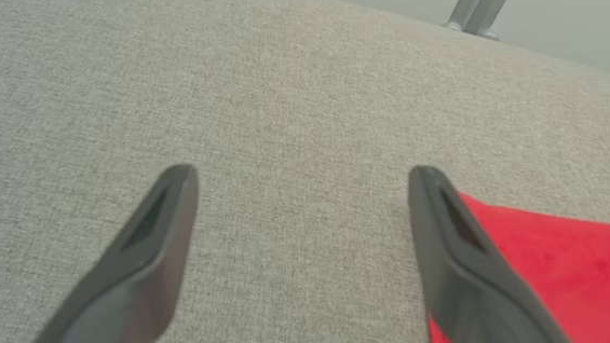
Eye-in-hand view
Operator: Nearer to camera: pixel <221, 94>, or pixel <511, 338>?
Robot: pixel <511, 338>
Operator: Check which of the garment located at <568, 289> and pixel <81, 42> is farther from the camera.
Robot: pixel <81, 42>
Operator: distance from the garment located at <568, 289> to pixel <224, 86>, in meters? Number only.
Robot: 0.205
Operator: Estimate the distance from the camera to pixel <493, 167>. [meters] Number only.
Robot: 0.311
Operator: What depth does the camera see pixel <331, 186> at, in meters? Number only.
Robot: 0.266
Operator: From the camera's point of view, is pixel <276, 68> more than 0.5m away? True or false?
Robot: false
